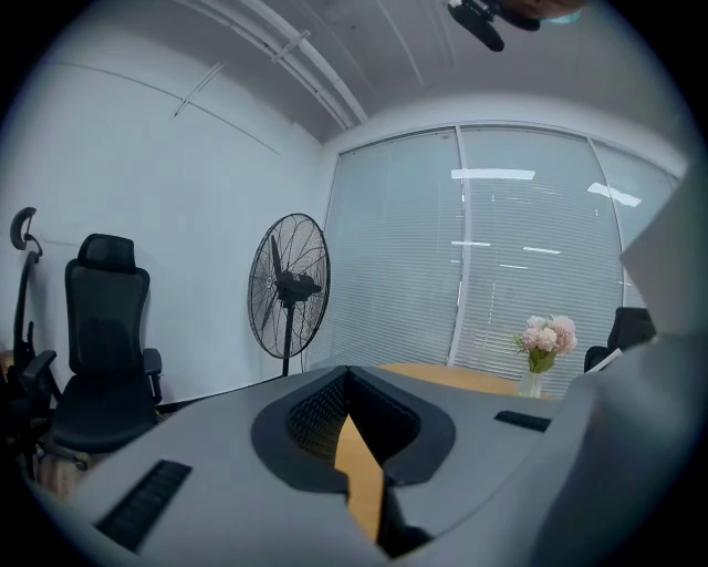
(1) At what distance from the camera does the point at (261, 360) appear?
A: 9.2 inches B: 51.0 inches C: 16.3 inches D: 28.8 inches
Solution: B: 51.0 inches
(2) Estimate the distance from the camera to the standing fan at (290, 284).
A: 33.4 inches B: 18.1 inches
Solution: A: 33.4 inches
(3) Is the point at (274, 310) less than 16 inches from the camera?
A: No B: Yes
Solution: A: No
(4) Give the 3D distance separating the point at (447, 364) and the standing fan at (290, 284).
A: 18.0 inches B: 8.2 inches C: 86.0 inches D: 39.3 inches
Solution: D: 39.3 inches
